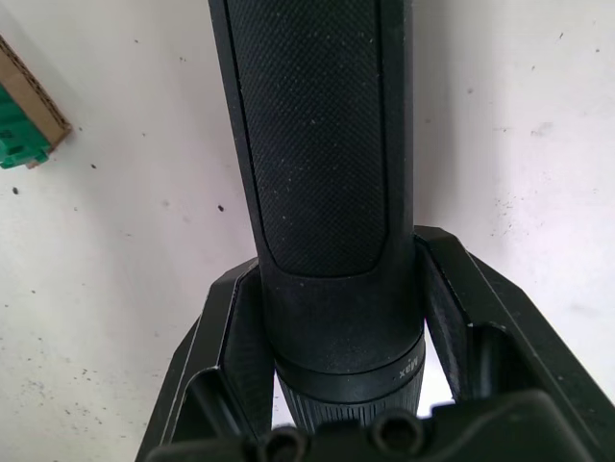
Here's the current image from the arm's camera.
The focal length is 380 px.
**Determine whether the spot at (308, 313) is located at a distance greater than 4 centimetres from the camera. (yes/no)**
Yes

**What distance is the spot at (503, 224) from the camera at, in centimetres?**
Roughly 10.8 centimetres

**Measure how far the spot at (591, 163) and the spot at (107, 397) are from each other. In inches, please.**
Roughly 7.5 inches

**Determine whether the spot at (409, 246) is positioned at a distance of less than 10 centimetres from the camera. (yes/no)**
Yes

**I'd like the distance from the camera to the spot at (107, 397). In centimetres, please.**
Roughly 15.6 centimetres

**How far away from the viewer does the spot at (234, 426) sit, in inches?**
Roughly 2.6 inches

